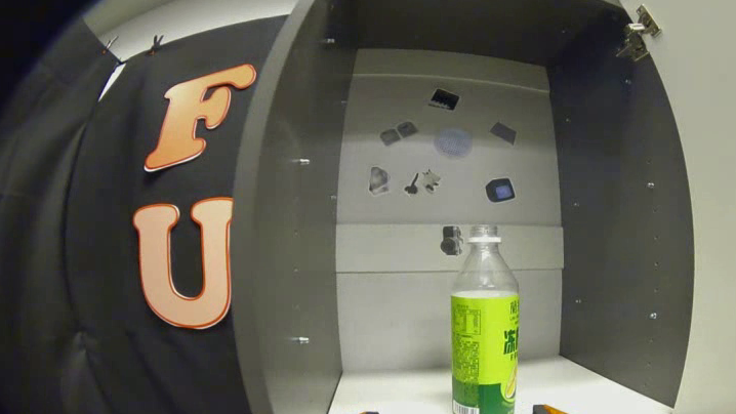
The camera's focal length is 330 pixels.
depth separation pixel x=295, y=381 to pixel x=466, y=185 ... 26.9 centimeters
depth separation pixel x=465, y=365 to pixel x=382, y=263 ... 21.9 centimeters
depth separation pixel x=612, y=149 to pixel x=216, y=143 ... 32.4 centimeters
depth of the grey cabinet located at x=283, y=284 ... 22.6 centimeters
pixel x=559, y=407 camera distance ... 22.4 centimeters
